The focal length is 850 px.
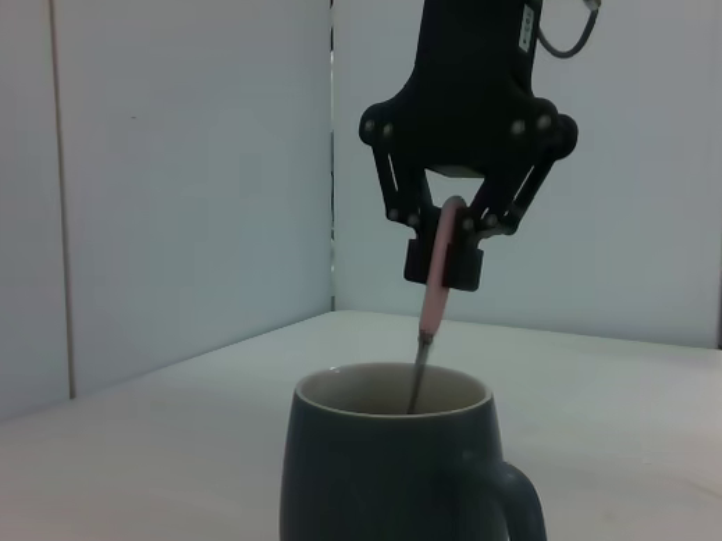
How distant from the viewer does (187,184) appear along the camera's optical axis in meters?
0.736

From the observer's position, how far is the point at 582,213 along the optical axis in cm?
85.0

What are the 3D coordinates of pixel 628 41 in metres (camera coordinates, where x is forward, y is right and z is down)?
(0.808, 0.248, -0.214)

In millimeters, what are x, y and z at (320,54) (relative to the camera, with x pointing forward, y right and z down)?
(934, -45, -238)

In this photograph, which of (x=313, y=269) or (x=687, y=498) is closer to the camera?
(x=687, y=498)

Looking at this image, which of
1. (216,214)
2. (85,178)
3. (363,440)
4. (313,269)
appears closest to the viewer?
(363,440)

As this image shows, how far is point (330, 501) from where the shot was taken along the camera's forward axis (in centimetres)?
31.1

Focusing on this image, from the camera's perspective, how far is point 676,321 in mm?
821

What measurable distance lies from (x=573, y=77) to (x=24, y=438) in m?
0.593

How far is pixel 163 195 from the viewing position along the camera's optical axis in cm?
71.1

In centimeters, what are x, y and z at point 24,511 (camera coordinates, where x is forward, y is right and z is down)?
(43.8, -17.6, 12.6)

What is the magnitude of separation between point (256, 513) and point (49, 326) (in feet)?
0.847

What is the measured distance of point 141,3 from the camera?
2.205 ft

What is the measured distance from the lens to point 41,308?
1.968 ft

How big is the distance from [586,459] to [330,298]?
511 mm

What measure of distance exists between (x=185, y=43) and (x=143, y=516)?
437mm

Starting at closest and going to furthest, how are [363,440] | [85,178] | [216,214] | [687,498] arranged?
[363,440] < [687,498] < [85,178] < [216,214]

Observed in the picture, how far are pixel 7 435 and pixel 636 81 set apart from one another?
0.621 m

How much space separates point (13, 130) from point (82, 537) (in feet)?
0.967

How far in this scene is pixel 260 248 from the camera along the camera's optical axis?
848 mm

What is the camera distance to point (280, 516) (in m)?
0.343

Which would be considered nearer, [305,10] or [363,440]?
[363,440]

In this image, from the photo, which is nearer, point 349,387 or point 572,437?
point 349,387
